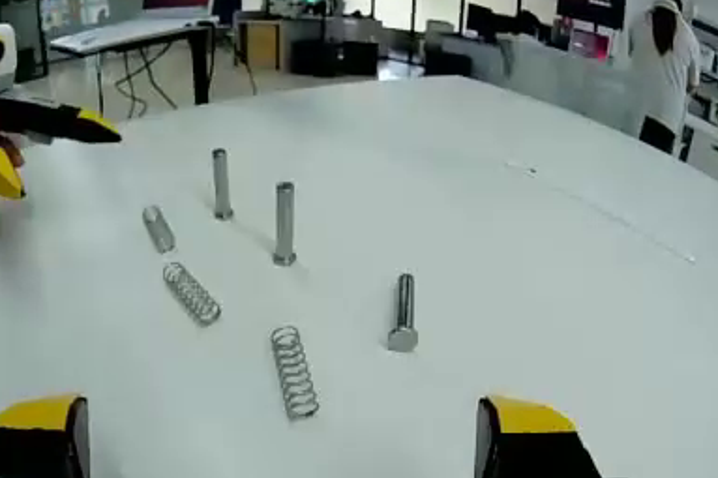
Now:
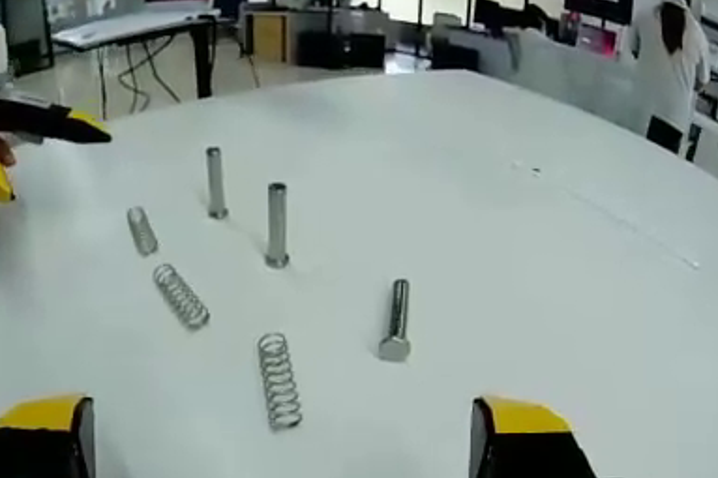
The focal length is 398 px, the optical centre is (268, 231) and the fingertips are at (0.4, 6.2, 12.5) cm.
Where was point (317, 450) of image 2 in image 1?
[325, 445]
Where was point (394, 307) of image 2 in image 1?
[400, 300]
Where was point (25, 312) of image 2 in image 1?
[32, 310]
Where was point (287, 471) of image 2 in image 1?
[293, 467]
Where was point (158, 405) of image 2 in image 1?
[171, 400]
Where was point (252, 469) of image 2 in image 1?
[257, 466]
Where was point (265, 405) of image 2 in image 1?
[280, 395]
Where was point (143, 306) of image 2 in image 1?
[152, 303]
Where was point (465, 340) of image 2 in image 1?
[469, 332]
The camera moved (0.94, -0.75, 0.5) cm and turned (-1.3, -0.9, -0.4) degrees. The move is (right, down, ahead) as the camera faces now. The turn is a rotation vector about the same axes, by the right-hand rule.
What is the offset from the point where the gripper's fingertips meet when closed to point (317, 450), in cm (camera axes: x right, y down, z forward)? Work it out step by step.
Match in image 1: (325, 445)
Lens distortion: too large to triangulate
Depth ≈ 15.9 cm
Right of the camera ≈ 2.2 cm
Down from the camera ≈ 9.9 cm
Offset = (right, down, depth) - fingertips = (2.2, 9.9, 15.9) - (0.4, 6.2, 12.5) = (1.8, 3.7, 3.4) cm
Is that point where the fingertips would close? no
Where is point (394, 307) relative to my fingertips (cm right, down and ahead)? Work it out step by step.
Match in image 1: (400, 300)
Lens distortion: small
With the camera's turn undone = (400, 300) rotated by (1.3, 0.9, 0.4) degrees = (406, 292)
Disparity in y = 292 - 307 = -15 px
Pixels from centre = 292 - 231 = 61 px
Depth = (focal length · move down - pixels from centre · move ahead) / disparity = (398 · (-0.75) - 61 · 0.5) / (-15) = (-298.5 - 30.5) / (-15) = -329 / (-15) = 21.9 cm
Right of the camera ≈ 7.3 cm
Down from the camera ≈ 4.4 cm
Offset = (right, down, depth) - fingertips = (7.3, 4.4, 21.9) - (0.4, 6.2, 12.5) = (6.9, -1.8, 9.4) cm
Is that point where the fingertips would close? no
